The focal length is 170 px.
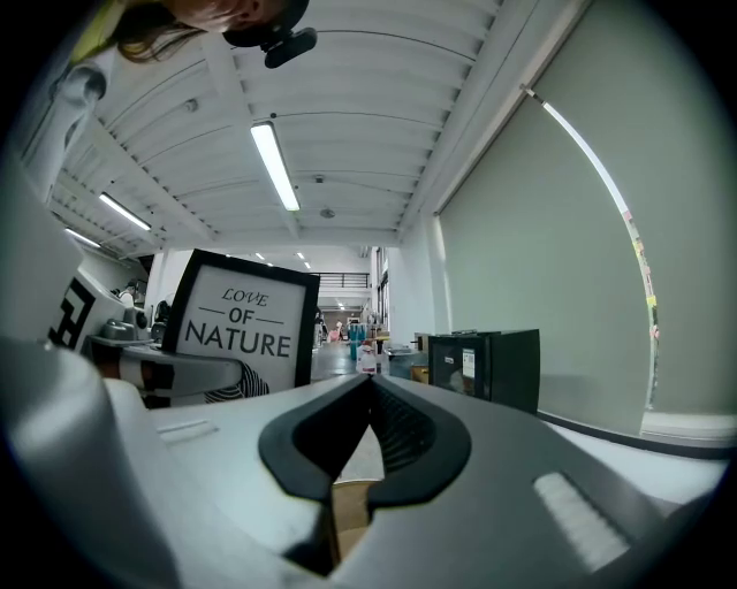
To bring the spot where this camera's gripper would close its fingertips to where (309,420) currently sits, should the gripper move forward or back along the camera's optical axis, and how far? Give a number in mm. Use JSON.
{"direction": "back", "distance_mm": 47}

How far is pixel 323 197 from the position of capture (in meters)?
2.294

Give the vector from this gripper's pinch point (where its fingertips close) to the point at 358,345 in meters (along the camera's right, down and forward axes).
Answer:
(-0.284, 1.239, 3.674)

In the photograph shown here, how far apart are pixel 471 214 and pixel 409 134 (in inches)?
40.73

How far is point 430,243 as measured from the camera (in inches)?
82.42

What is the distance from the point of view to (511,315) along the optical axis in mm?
1055

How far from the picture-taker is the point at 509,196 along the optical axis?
100.6cm

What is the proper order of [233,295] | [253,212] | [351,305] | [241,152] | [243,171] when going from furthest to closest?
[351,305] → [253,212] → [243,171] → [241,152] → [233,295]

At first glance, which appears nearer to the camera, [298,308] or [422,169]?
[298,308]

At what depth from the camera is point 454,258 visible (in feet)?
6.041

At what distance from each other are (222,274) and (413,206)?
2571 millimetres

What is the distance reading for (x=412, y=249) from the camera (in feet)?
8.611

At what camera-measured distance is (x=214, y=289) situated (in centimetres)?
14.5

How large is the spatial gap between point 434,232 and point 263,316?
2.312m

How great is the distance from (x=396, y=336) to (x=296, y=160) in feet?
11.265

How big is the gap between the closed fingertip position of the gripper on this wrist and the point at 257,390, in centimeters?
12.8

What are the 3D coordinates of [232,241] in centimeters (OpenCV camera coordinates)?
(-284.5, -97.0, 290.5)

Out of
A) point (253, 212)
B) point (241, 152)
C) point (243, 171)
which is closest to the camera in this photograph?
point (241, 152)

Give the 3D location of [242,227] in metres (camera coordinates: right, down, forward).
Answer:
(-2.527, -1.201, 2.823)

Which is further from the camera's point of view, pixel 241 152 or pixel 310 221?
pixel 310 221

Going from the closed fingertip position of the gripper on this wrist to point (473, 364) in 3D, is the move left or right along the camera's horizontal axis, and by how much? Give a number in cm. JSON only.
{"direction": "right", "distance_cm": 37.1}

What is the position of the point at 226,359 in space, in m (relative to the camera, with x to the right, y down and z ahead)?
(-0.141, 0.069, 0.132)

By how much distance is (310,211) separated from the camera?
257.7 cm

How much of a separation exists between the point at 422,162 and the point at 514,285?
168.5 centimetres

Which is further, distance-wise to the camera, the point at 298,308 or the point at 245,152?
the point at 245,152

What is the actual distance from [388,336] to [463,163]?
3782 millimetres

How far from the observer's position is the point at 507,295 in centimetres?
110.4
